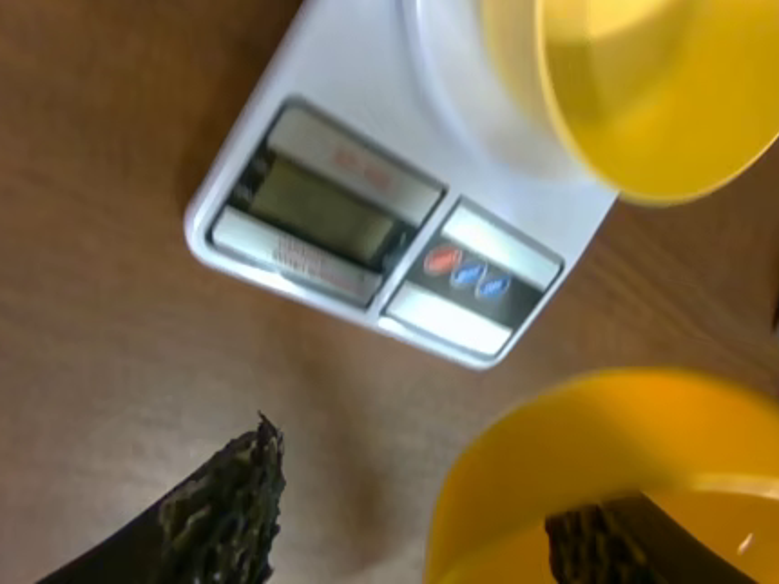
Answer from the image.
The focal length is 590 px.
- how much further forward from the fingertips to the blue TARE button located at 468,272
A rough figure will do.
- Roughly 141 mm.
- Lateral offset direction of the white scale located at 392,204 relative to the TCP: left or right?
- Looks like left.
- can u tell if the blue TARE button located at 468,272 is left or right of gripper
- Right, I think.
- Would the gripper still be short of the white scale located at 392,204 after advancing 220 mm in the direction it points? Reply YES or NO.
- NO
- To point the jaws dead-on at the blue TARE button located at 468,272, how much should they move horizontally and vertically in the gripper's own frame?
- Shift 19 mm right and 38 mm down.
